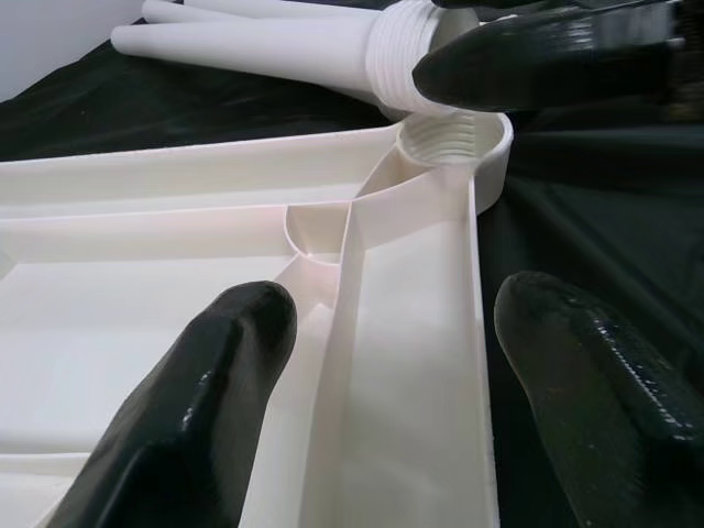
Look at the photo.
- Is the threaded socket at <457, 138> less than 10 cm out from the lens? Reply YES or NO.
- NO
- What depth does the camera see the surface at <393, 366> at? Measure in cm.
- 18.7 cm
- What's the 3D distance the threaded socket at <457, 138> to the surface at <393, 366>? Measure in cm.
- 12.4 cm
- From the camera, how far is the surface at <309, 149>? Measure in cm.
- 24.9 cm
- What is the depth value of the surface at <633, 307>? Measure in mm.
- 213 mm
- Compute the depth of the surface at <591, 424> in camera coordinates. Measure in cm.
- 6.7 cm
